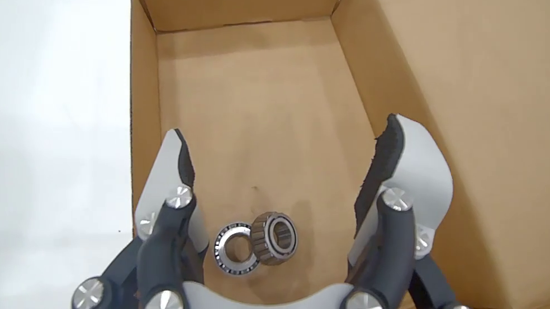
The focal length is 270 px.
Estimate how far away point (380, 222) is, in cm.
7.8
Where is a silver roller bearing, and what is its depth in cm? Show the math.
Pixel: (274, 237)
Opposite edges: (273, 212), (273, 265)
Size in pixels = 265 - 212 = 53 px
Physical size ≈ 3.6 cm
Depth = focal length · physical size / size in pixels = 270 · 3.6 / 53 = 18.3 cm
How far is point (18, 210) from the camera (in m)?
0.208
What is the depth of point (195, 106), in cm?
25.2
